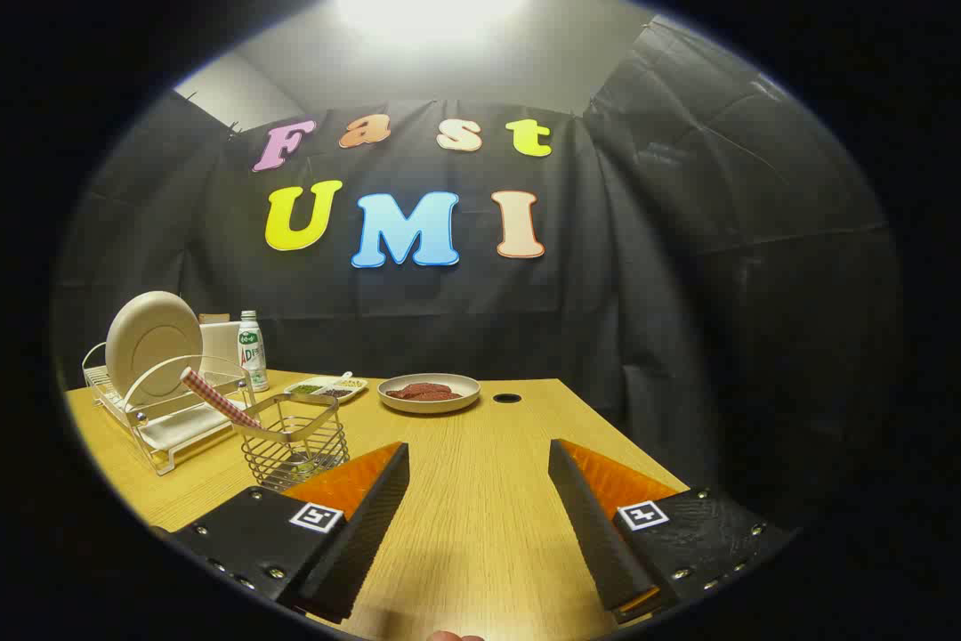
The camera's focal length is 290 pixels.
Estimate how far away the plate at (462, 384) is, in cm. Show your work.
Actual size ≈ 19.1 cm
Edge pixels: (379, 393), (479, 393)
Size in pixels = 479 - 379 = 100 px
Distance from the camera = focal length · actual size / size in pixels = 290 · 19.1 / 100 = 55.4 cm
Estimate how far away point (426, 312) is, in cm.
87.2
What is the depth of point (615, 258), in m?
0.861
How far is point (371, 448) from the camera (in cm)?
31.7
